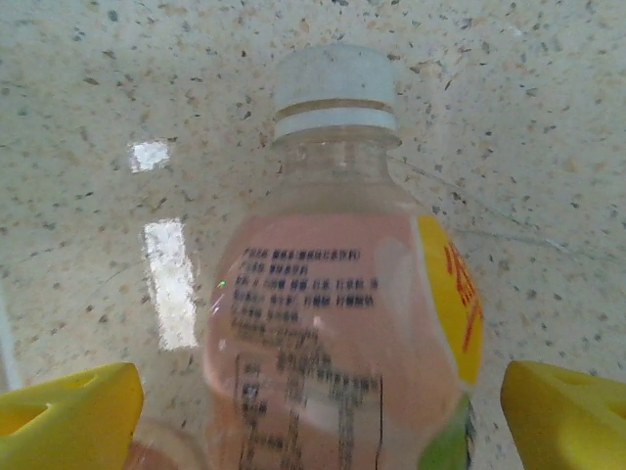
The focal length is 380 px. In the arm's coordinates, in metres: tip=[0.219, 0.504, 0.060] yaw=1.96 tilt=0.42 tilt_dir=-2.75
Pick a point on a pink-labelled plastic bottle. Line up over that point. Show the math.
Pink-labelled plastic bottle: pixel (342, 324)
Where the gripper would land: (320, 381)
Offset right in the image ≈ 0.004 m
Offset up in the image ≈ 0.020 m
Image right, in the arm's axes = (cos(yaw), sin(yaw)) = (cos(1.96), sin(1.96)) = (-0.379, 0.925)
Image up, in the arm's axes = (-sin(yaw), cos(yaw)) = (-0.925, -0.379)
Move = offset right * image right + offset up * image up = 0.004 * (-0.379, 0.925) + 0.020 * (-0.925, -0.379) = (-0.020, -0.004) m
Goal = tip + move = (0.219, 0.504) + (-0.020, -0.004) = (0.199, 0.500) m
Length of the move = sqrt((-0.020)^2 + (-0.004)^2) = 0.02040 m
Lined up already (within 0.02 m)? 0.02040 >= 0.02, so no
